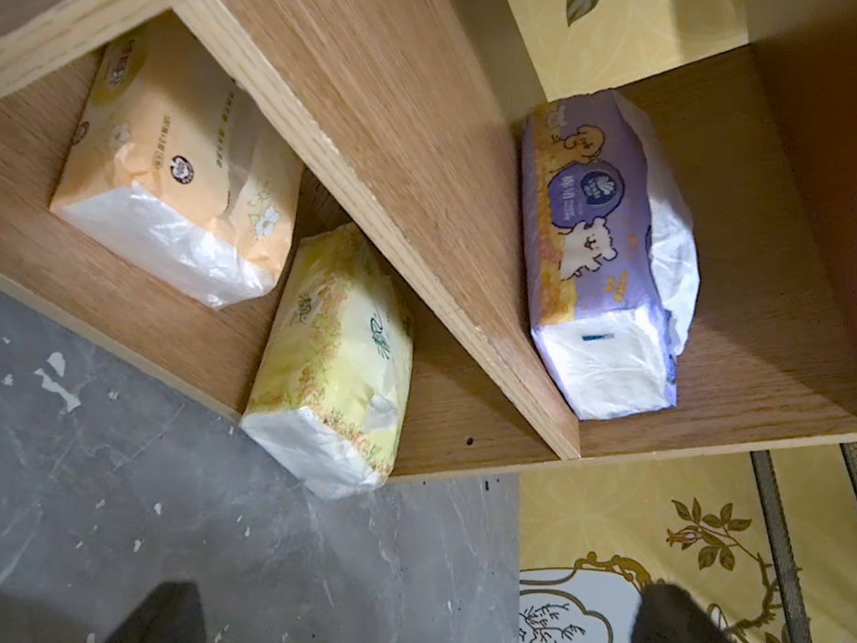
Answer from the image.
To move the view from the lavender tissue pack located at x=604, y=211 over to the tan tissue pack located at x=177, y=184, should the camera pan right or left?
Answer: left
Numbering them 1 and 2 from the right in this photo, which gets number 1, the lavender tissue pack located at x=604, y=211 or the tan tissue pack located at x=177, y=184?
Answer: the lavender tissue pack
